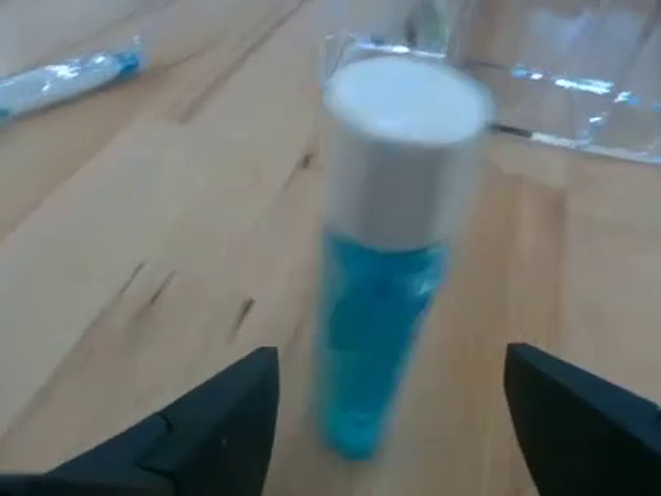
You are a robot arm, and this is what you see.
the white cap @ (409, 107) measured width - 21mm
